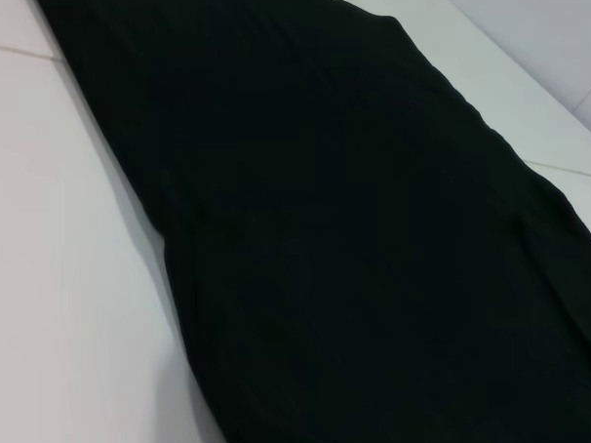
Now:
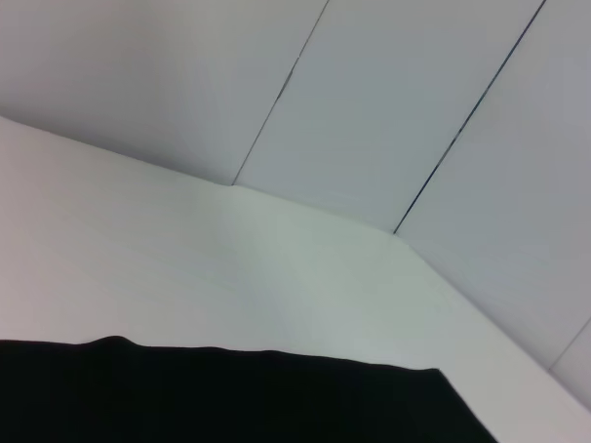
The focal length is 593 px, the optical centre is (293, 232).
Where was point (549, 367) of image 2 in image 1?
[574, 108]
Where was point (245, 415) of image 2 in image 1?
[323, 65]
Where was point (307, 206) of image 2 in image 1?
out of view
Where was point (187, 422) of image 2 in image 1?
[282, 56]
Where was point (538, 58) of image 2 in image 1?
out of view
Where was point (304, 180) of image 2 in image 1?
out of view
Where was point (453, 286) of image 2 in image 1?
[493, 41]
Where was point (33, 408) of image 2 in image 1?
[173, 19]
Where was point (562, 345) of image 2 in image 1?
[588, 87]
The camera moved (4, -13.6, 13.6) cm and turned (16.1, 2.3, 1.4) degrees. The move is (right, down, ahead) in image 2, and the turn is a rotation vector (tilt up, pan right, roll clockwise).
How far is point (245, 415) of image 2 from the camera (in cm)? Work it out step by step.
Match in image 1: (323, 65)
Lens distortion: small
Without the rotation = (323, 65) rotated by (-16.1, -2.3, -1.4) degrees = (296, 236)
Parallax in y = 236 - 415 = -179 px
Pixels from centre = 236 - 232 = 4 px
Depth = (focal length · move down - pixels from centre · move ahead) / parallax = (593 · (-13.6) - 4 · 13.6) / (-179) = (-8064.8 - 54.4) / (-179) = -8119.2 / (-179) = 45.4 cm
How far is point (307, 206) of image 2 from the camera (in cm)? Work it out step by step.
Match in image 1: out of view, so can't triangulate
Depth by eye ≈ 102.9 cm
